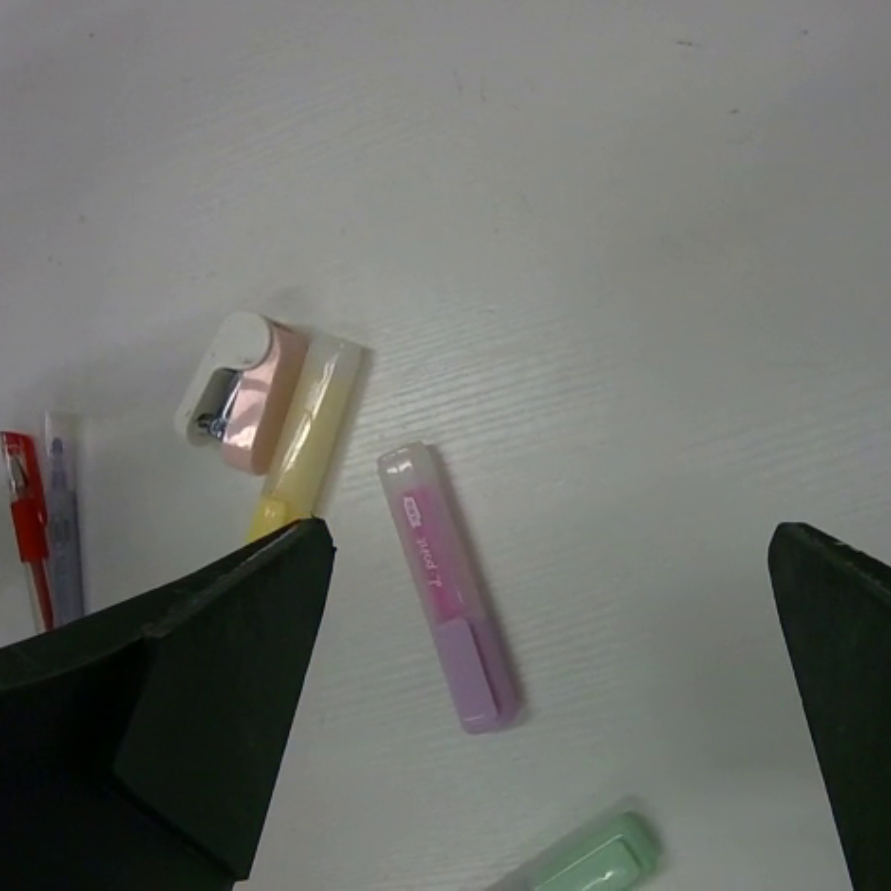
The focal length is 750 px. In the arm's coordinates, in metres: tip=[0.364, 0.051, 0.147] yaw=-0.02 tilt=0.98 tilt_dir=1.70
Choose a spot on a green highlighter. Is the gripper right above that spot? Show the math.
Green highlighter: pixel (610, 854)
Spot straight below the gripper: (635, 528)
Error right in the image ≈ -0.010 m
Error up in the image ≈ -0.117 m
Image right, in the arm's axes = (cos(yaw), sin(yaw)) = (cos(-0.02), sin(-0.02)) = (1.000, -0.020)
Image up, in the arm's axes = (-sin(yaw), cos(yaw)) = (0.020, 1.000)
Move = error right · image right + error up · image up = -0.010 · (1.000, -0.020) + (-0.117) · (0.020, 1.000) = (-0.012, -0.117) m
Target = tip + move = (0.364, 0.051) + (-0.012, -0.117) = (0.352, -0.066) m
Length of the move = √((-0.012)² + (-0.117)²) = 0.118 m
Lined up (within 0.02 m)? 0.118 ≥ 0.02, so no
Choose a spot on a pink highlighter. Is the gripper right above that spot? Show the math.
Pink highlighter: pixel (466, 634)
Spot straight below the gripper: (635, 528)
Error right in the image ≈ -0.064 m
Error up in the image ≈ -0.041 m
Image right, in the arm's axes = (cos(yaw), sin(yaw)) = (cos(-0.02), sin(-0.02)) = (1.000, -0.020)
Image up, in the arm's axes = (-sin(yaw), cos(yaw)) = (0.020, 1.000)
Move = error right · image right + error up · image up = -0.064 · (1.000, -0.020) + (-0.041) · (0.020, 1.000) = (-0.065, -0.040) m
Target = tip + move = (0.364, 0.051) + (-0.065, -0.040) = (0.299, 0.011) m
Length of the move = √((-0.065)² + (-0.040)²) = 0.076 m
Lined up (within 0.02 m)? 0.076 ≥ 0.02, so no
